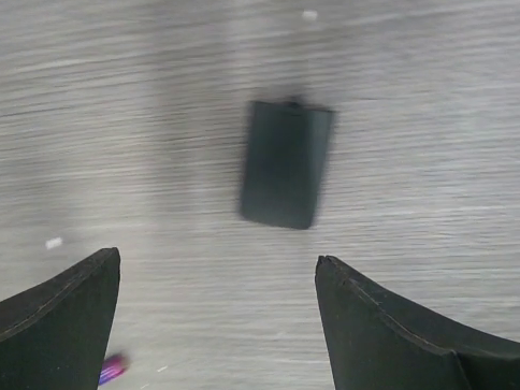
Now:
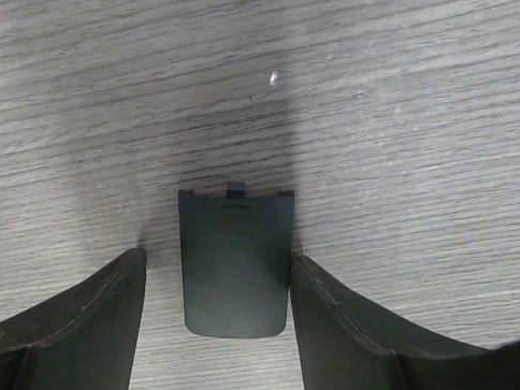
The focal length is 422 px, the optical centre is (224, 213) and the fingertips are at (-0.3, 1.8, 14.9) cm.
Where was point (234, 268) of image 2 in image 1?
[284, 167]
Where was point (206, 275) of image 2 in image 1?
[262, 171]
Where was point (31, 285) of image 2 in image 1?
[110, 167]
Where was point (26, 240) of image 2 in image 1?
[113, 129]
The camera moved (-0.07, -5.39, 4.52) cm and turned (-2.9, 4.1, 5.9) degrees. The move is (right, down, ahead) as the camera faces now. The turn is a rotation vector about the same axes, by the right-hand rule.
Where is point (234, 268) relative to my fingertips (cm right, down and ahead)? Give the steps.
In image 1: (284, 167)
Lens distortion: small
With the camera's turn undone = (284, 167) rotated by (2.9, -4.1, -5.9) degrees = (248, 141)
Parallax in y = 141 − 268 = -127 px
Pixels from centre = 141 − 213 = -72 px
Depth = (focal length × move down − pixels from centre × move ahead) ÷ parallax = (422 × (-5.39) − (-72) × 4.52) ÷ (-127) = (-2274.58 − (-325.44)) ÷ (-127) = -1949.14 ÷ (-127) = 15.3 cm
Right of the camera = (x − centre x) × depth ÷ focal length = (234 − 224) × 15.3 ÷ 422 = 0.4 cm
Down from the camera = (y − centre y) × depth ÷ focal length = (268 − 213) × 15.3 ÷ 422 = 2.0 cm
From the fingertips = (right, down, depth) − fingertips = (0.4, 2.0, 15.3) − (-0.3, 1.8, 14.9) = (0.7, 0.2, 0.4) cm
Between the fingers? yes
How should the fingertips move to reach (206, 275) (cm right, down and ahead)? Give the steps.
In image 1: (262, 171)
Lens distortion: small
With the camera's turn undone = (262, 171) rotated by (2.9, -4.1, -5.9) degrees = (226, 147)
Parallax in y = 147 − 275 = -128 px
Pixels from centre = 147 − 213 = -66 px
Depth = (focal length × move down − pixels from centre × move ahead) ÷ parallax = (422 × (-5.39) − (-66) × 4.52) ÷ (-128) = (-2274.58 − (-298.32)) ÷ (-128) = -1976.26 ÷ (-128) = 15.4 cm
Right of the camera = (x − centre x) × depth ÷ focal length = (206 − 224) × 15.4 ÷ 422 = -0.7 cm
Down from the camera = (y − centre y) × depth ÷ focal length = (275 − 213) × 15.4 ÷ 422 = 2.3 cm
From the fingertips = (right, down, depth) − fingertips = (-0.7, 2.3, 15.4) − (-0.3, 1.8, 14.9) = (-0.4, 0.5, 0.5) cm
Between the fingers? yes
